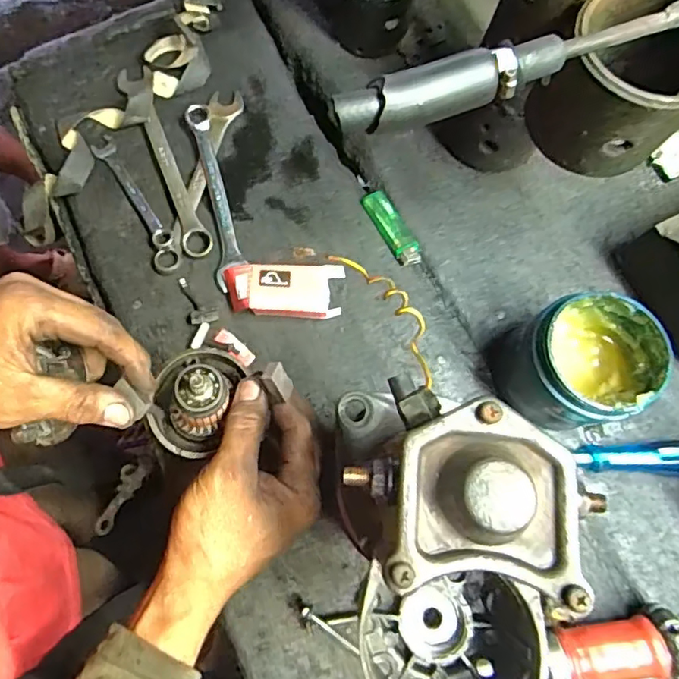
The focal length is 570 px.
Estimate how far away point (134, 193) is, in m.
0.549
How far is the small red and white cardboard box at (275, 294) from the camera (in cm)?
50.3
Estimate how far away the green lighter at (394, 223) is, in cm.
53.1
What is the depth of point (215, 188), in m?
0.543
